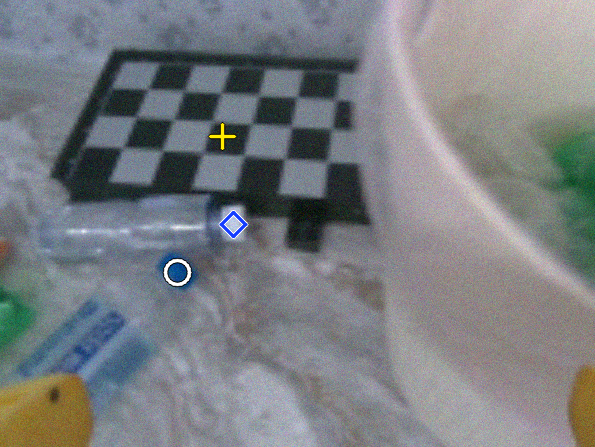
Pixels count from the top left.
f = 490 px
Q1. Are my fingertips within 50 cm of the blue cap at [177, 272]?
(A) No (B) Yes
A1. (B)

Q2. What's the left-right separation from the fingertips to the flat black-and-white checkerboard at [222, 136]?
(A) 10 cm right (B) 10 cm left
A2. (B)

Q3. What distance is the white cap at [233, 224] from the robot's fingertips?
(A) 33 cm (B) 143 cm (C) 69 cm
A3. (A)

